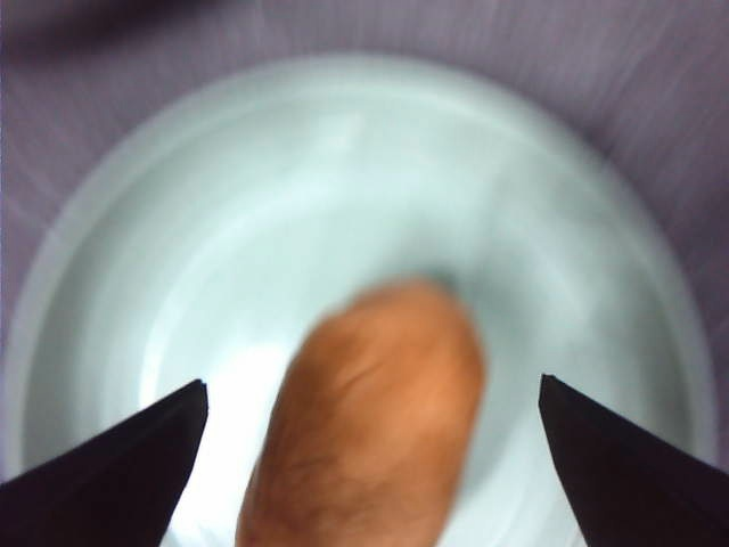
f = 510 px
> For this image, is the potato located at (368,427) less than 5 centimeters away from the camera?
Nope.
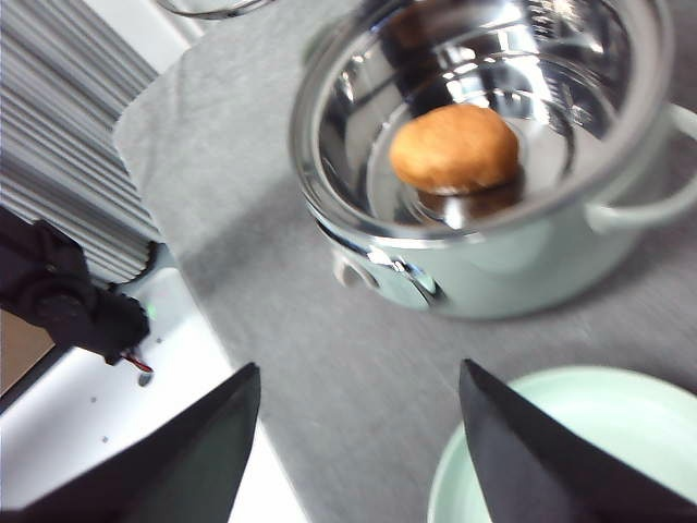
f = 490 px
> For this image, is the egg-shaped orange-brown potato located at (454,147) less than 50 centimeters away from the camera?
Yep.
